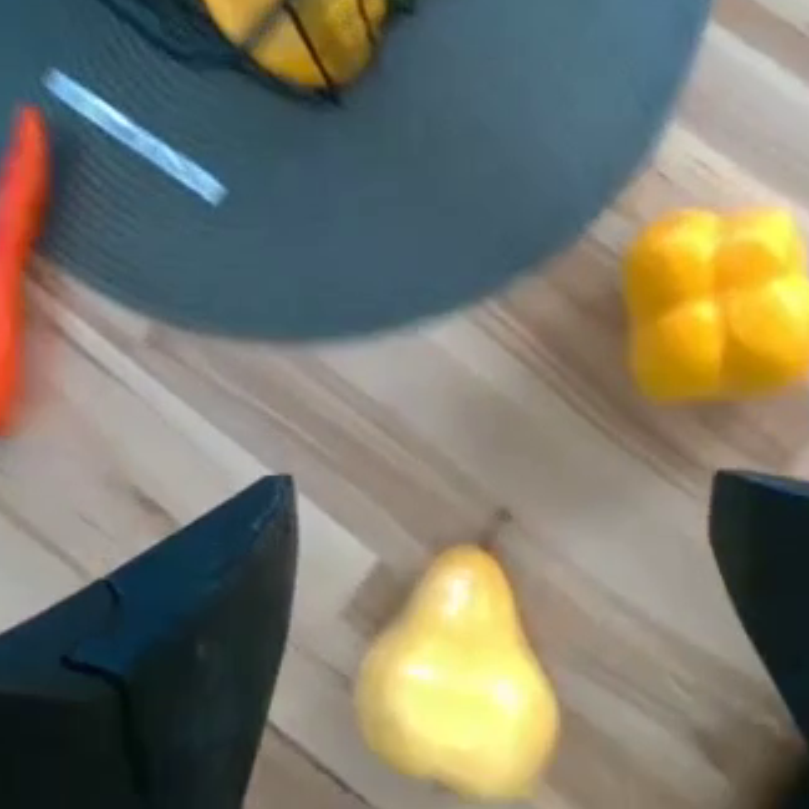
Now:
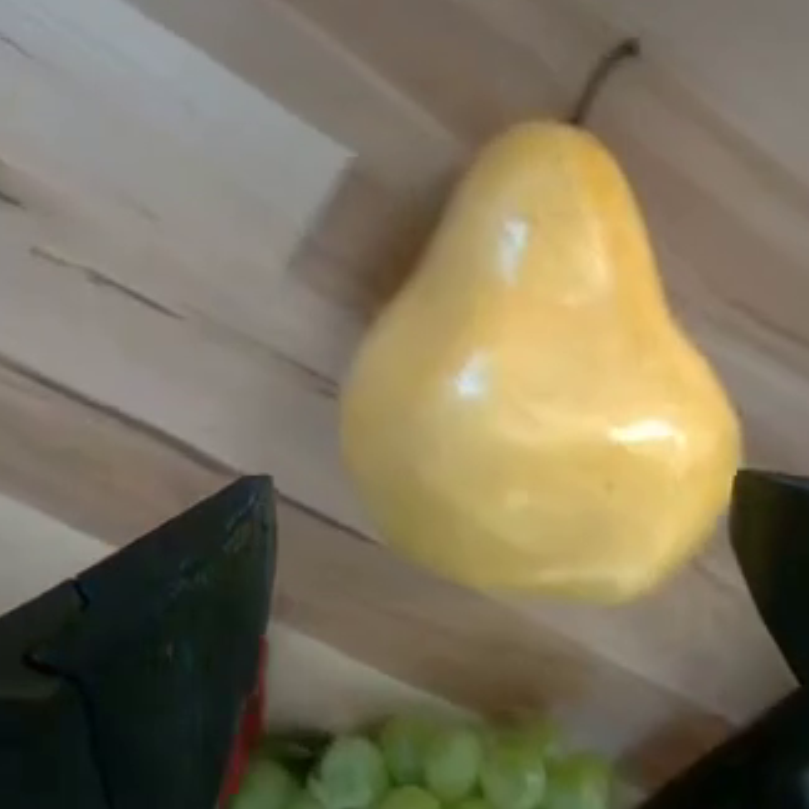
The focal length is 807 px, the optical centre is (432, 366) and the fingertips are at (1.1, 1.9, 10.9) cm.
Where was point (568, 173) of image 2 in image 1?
[467, 562]
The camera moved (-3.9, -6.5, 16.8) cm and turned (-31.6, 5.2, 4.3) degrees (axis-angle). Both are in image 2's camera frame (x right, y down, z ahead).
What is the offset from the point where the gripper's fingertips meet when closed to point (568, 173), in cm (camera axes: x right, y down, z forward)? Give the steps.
In image 1: (467, 562)
Lens distortion: small
Without the rotation = (467, 562) rotated by (31.6, -5.2, -4.3) degrees = (389, 104)
Disparity in x = 389 - 568 = -179 px
Pixels from centre = 389 - 432 = -43 px
Depth = (focal length * move right - pixels from centre * move ahead) / disparity = (807 * (-3.9) - (-43) * 16.8) / (-179) = (-3147.3 - (-722.4)) / (-179) = -2424.9 / (-179) = 13.5 cm
Right of the camera = (x - centre x) * depth / focal length = (568 - 432) * 13.5 / 807 = 2.3 cm
Down from the camera = (y - centre y) * depth / focal length = (173 - 366) * 13.5 / 807 = -3.2 cm
Offset = (right, down, depth) - fingertips = (2.3, -3.2, 13.5) - (1.1, 1.9, 10.9) = (1.2, -5.1, 2.6) cm
Between the fingers? no
